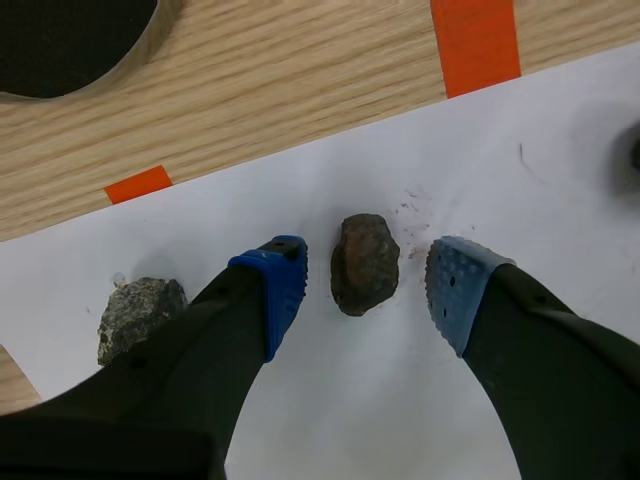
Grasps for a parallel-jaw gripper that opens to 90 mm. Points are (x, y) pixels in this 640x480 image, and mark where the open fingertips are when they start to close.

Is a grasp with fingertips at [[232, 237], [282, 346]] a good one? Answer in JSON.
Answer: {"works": false, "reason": "misses"}

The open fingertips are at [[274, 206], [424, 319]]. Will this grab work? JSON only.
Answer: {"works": true}

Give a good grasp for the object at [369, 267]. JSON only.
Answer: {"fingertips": [[297, 244], [428, 273]]}

